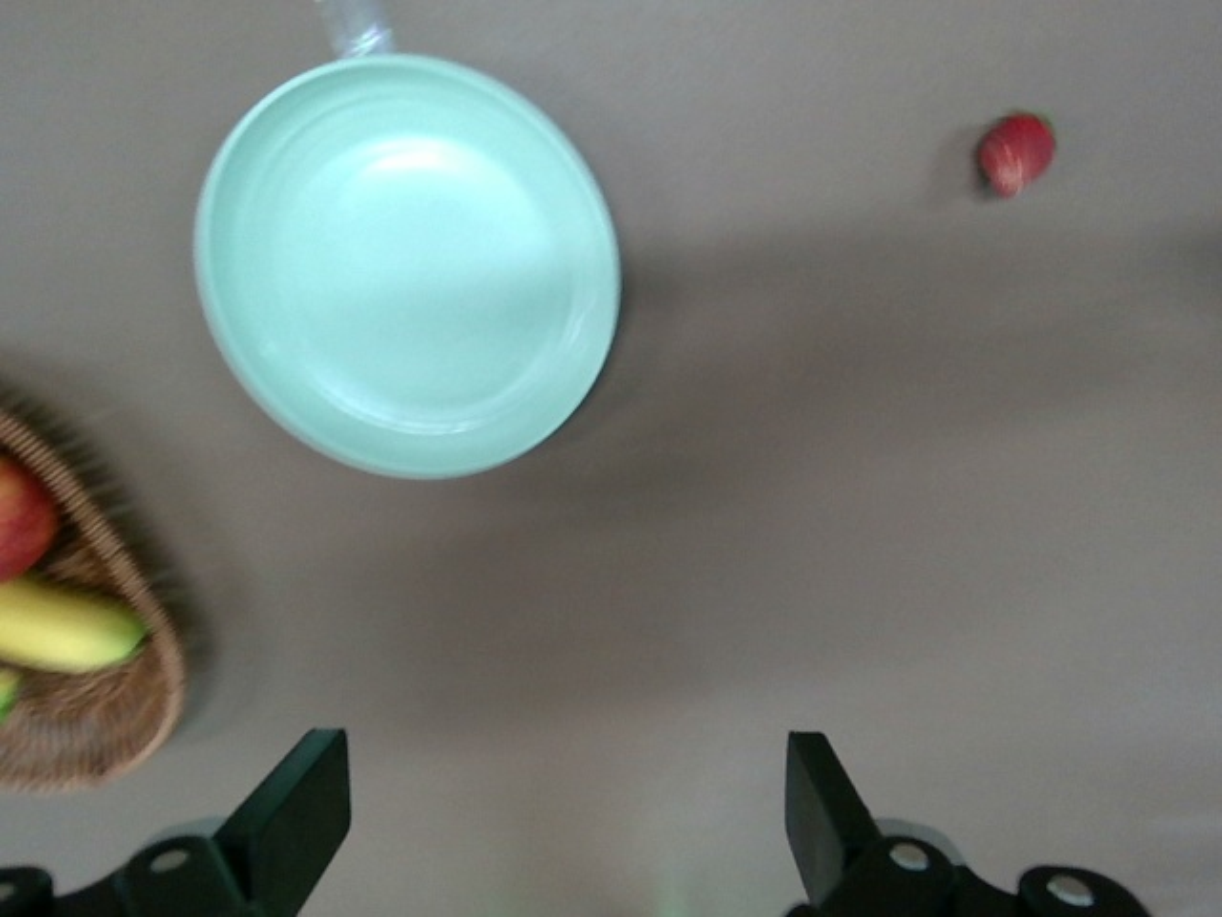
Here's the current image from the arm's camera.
The pale green plate measures 19.8 centimetres across.
Looking at the brown wicker basket and the pale green plate, the one further back is the brown wicker basket.
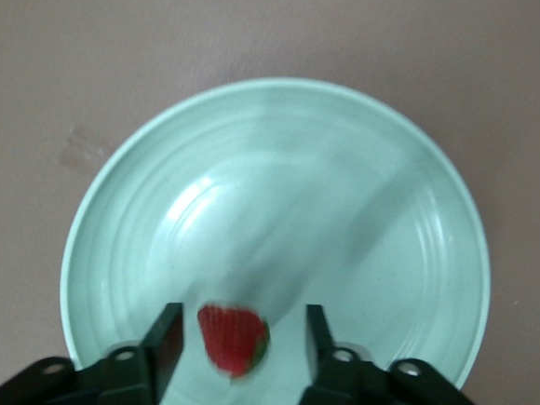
The strawberry measures 2.9 centimetres across.
